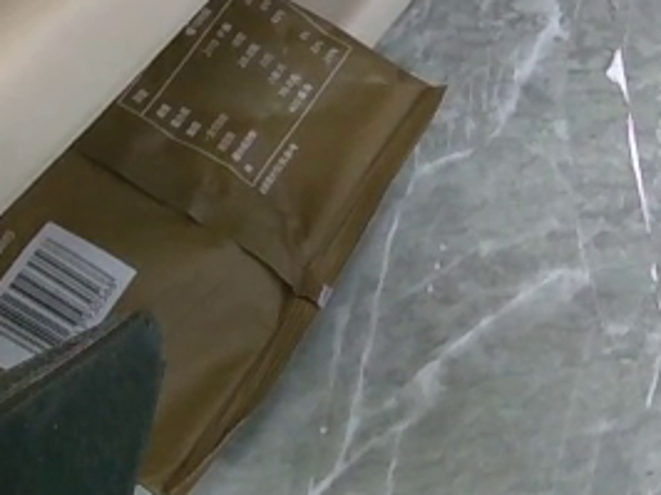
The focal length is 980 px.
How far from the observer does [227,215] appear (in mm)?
360

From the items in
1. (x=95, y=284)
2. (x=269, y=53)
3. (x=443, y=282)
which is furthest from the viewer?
(x=443, y=282)

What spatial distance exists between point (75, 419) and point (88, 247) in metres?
0.215

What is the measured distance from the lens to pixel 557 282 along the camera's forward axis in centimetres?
42.5

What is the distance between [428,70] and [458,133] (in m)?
0.034

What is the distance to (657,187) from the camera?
0.451 metres

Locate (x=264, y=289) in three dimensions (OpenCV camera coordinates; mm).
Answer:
(-22, 15, 356)

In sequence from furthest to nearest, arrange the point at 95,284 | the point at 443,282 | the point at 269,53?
the point at 443,282, the point at 269,53, the point at 95,284

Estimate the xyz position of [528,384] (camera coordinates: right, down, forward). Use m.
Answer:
(0.084, 0.058, 0.406)

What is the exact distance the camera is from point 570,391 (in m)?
0.408

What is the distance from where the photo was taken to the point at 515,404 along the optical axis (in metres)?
0.403

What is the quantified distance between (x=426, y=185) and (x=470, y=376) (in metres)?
0.087

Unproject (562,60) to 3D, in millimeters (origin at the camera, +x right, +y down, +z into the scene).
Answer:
(114, -92, 467)

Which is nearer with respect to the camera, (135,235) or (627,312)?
(135,235)

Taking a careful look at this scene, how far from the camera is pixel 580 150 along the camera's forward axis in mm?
451

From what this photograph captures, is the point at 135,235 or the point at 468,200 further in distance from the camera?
the point at 468,200

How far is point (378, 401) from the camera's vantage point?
0.393 meters

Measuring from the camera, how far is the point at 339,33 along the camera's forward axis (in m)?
0.391

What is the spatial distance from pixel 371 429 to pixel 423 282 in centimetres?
6.7

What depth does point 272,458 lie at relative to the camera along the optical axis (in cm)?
37.9

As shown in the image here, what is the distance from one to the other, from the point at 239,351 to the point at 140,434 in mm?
194

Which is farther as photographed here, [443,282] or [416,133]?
[443,282]

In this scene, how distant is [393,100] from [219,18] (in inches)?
2.91
